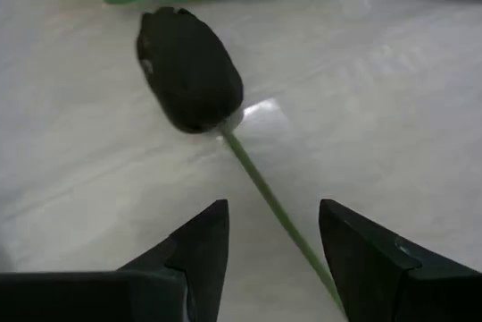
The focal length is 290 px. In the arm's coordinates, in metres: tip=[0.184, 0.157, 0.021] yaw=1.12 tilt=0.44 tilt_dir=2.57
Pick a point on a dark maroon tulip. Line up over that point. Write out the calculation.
Dark maroon tulip: at (189, 69)
Going straight down, the gripper lands at: (263, 207)
Offset right in the image: about -0.035 m
Offset up in the image: about 0.064 m
Image right, in the arm's axes = (cos(yaw), sin(yaw)) = (cos(1.12), sin(1.12)) = (0.436, 0.900)
Image up, in the arm's axes = (-sin(yaw), cos(yaw)) = (-0.900, 0.436)
Move = offset right * image right + offset up * image up = -0.035 * (0.436, 0.900) + 0.064 * (-0.900, 0.436) = (-0.073, -0.004) m
New position = tip + move = (0.184, 0.157) + (-0.073, -0.004) = (0.111, 0.153) m
Distance to move = sqrt((-0.073)^2 + (-0.004)^2) = 0.073 m
Lined up before the move (within 0.02 m)? 0.073 >= 0.02, so no
